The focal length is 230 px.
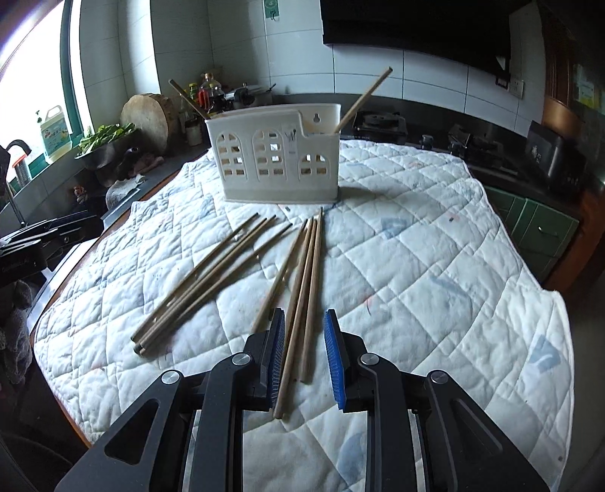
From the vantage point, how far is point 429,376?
0.208 ft

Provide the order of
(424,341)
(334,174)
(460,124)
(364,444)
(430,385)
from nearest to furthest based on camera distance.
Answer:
(430,385)
(364,444)
(424,341)
(334,174)
(460,124)

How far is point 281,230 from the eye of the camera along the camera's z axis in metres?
0.293

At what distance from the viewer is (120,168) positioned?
2.024 ft

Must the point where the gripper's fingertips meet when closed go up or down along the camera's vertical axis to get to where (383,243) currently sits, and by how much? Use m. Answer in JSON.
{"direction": "up", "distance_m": 0.053}

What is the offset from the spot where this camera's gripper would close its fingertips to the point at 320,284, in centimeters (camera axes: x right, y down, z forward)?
(1.8, -0.9, 10.6)

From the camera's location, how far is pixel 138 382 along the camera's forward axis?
0.519 feet

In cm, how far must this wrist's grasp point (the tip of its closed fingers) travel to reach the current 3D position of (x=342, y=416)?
8.7

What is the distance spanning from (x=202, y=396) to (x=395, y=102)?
1.192 meters

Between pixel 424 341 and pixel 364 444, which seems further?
pixel 424 341

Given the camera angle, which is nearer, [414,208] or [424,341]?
[424,341]

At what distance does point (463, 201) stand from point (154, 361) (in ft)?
1.663

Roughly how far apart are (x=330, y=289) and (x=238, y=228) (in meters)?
0.154

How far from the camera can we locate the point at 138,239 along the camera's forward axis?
0.327 metres

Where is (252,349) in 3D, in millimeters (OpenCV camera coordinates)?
(-20, 36, 86)

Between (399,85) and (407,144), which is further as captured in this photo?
(399,85)

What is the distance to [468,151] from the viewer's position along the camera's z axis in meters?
0.623

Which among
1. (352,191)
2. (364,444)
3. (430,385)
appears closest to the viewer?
(430,385)

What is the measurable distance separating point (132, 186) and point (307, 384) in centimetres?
74.9

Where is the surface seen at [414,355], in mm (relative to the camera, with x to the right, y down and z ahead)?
(97, 84, 171)

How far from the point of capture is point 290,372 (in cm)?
17.0

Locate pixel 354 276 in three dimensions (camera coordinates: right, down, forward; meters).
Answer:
(0.056, 0.020, 0.240)

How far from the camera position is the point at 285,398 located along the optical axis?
0.155 metres

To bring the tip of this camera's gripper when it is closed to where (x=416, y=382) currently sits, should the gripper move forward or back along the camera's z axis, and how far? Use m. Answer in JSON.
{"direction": "back", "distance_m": 0.062}

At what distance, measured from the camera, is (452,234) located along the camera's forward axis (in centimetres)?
27.9

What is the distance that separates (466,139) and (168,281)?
0.990 metres

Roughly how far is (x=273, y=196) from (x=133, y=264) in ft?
0.784
